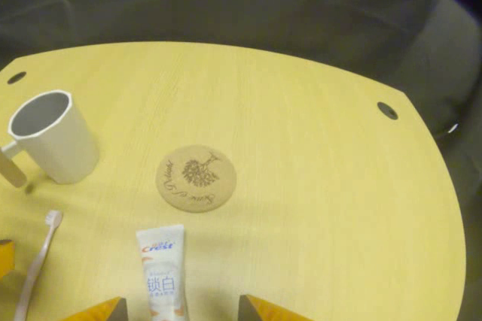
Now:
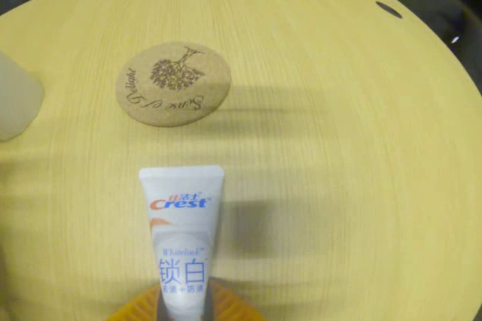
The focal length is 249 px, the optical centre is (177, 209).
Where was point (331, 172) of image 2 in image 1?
[282, 249]
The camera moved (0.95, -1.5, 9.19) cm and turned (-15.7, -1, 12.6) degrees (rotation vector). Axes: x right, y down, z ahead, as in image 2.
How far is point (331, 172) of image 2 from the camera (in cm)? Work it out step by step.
Match in image 1: (282, 249)
Lens distortion: too large to triangulate
Depth by eye: about 14.0 cm
